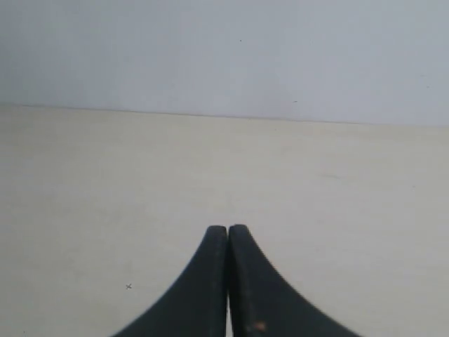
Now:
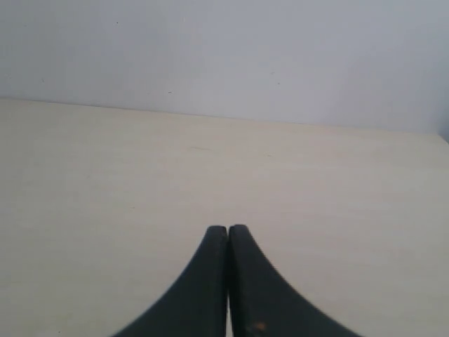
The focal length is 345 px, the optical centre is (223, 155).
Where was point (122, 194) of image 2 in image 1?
[263, 241]
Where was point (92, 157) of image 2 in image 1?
[231, 190]
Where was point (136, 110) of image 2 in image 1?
[264, 120]
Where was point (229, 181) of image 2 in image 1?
[369, 226]
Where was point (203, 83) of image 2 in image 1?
[336, 92]
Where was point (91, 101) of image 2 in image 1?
[222, 112]
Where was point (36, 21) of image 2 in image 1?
[169, 50]
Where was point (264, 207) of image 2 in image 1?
[411, 267]
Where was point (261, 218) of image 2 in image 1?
[408, 284]
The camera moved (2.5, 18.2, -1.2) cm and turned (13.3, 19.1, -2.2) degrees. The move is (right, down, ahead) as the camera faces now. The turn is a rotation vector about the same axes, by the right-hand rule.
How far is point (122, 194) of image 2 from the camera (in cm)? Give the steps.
In image 1: (263, 241)
Lens distortion: small
With the camera's turn undone = (263, 241) rotated by (-13.3, -19.1, 2.2) degrees = (139, 336)
Shift in y = 336 − 194 = 142 px
Pixels from centre = 336 − 155 = 181 px
Depth = (focal length × move down − pixels from centre × move ahead) ÷ shift = (345 × 18.2 − 181 × (-1.2)) ÷ 142 = (6279 − (-217.2)) ÷ 142 = 6496.2 ÷ 142 = 45.7 cm
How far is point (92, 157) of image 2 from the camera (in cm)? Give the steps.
In image 1: (231, 190)
Lens distortion: small
With the camera's turn undone = (231, 190) rotated by (-13.3, -19.1, 2.2) degrees = (106, 277)
Shift in y = 277 − 157 = 120 px
Pixels from centre = 277 − 155 = 122 px
Depth = (focal length × move down − pixels from centre × move ahead) ÷ shift = (345 × 18.2 − 122 × (-1.2)) ÷ 120 = (6279 − (-146.4)) ÷ 120 = 6425.4 ÷ 120 = 53.5 cm
